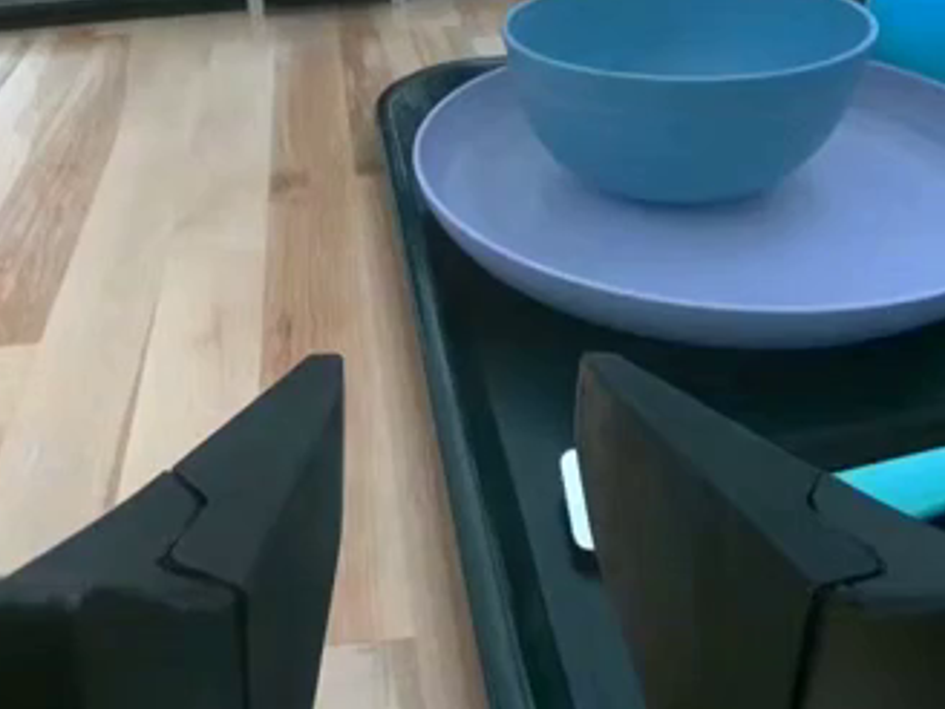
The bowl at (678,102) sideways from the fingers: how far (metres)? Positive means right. 0.099
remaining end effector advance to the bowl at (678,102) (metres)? 0.233
